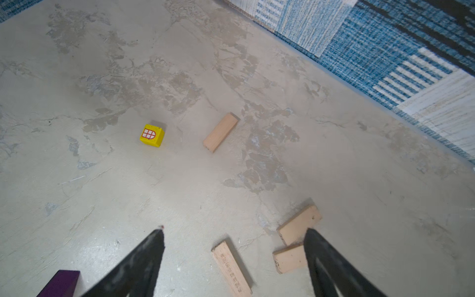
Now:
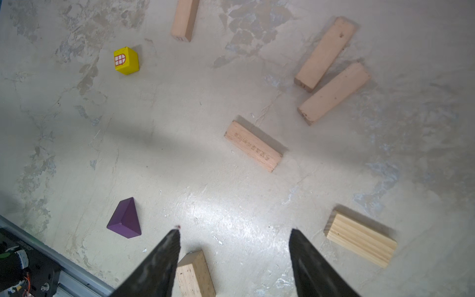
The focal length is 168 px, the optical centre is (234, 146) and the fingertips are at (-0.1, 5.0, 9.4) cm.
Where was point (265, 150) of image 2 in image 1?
[240, 281]
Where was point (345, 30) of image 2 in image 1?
[316, 215]
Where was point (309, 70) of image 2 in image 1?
[289, 231]
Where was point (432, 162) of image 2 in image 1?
out of view
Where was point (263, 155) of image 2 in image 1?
[237, 286]
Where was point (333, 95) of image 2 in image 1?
[299, 258]
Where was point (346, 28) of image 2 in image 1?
[316, 215]
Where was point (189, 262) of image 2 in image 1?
out of view
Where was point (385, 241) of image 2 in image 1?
out of view
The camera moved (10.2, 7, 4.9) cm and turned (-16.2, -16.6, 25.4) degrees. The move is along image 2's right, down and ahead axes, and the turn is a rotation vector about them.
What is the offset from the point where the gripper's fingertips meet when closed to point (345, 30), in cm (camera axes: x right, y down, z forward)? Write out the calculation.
Same point in image 1: (316, 215)
Lens distortion: small, but non-square pixels can throw off triangulation
Estimated depth: about 18.2 cm
Right of the camera: about 12.1 cm
Down from the camera: about -11.8 cm
From the fingertips = (right, down, depth) - fingertips = (12.1, -11.8, 18.2) - (-0.1, 5.0, 9.4) = (12.2, -16.8, 8.8) cm
Between the fingers? no
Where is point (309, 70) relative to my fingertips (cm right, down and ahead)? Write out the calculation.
Same point in image 1: (289, 231)
Lens distortion: small, but non-square pixels can throw off triangulation
Estimated depth: about 19.1 cm
Right of the camera: about 8.5 cm
Down from the camera: about -8.1 cm
From the fingertips = (right, down, depth) - fingertips = (8.5, -8.1, 19.1) - (-0.1, 5.0, 9.4) = (8.6, -13.1, 9.7) cm
Between the fingers? no
